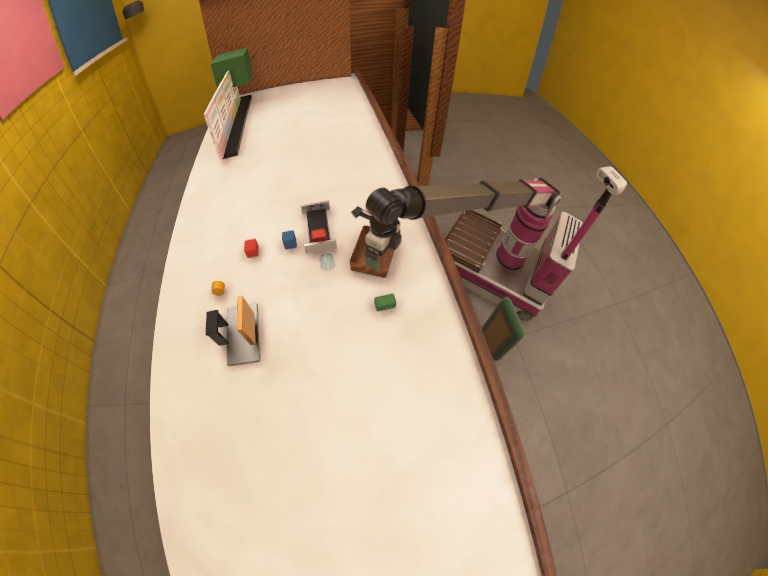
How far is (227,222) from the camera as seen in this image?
1.278 metres

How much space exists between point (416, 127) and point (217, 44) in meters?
2.497

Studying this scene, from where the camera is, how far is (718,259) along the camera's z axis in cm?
216.0

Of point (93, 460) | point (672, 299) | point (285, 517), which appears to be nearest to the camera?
point (285, 517)

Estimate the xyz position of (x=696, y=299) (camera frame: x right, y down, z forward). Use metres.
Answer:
(3.658, 0.135, 2.360)

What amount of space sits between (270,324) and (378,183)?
2.688ft

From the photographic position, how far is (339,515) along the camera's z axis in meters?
0.719

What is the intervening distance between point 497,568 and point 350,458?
0.581 m

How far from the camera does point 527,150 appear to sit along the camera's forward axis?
11.379ft

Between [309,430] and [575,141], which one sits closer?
[309,430]

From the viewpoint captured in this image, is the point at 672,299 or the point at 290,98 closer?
the point at 290,98

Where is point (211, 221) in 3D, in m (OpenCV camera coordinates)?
(-0.801, -0.309, 1.282)

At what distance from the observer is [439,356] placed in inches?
38.93

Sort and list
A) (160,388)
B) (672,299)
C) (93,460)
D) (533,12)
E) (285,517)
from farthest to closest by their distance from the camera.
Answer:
(533,12) > (672,299) > (93,460) > (160,388) > (285,517)

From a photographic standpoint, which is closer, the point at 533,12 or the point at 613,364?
the point at 613,364

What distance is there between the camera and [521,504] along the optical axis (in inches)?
28.69

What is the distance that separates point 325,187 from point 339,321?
695 millimetres

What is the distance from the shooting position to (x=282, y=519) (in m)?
0.698

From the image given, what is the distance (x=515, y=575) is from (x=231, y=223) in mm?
1721

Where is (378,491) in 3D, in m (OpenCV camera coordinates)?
(-0.016, 0.579, 0.762)

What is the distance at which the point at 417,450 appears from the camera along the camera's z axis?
2.722 feet

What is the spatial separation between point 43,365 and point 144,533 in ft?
4.598

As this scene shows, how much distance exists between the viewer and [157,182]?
3028 mm
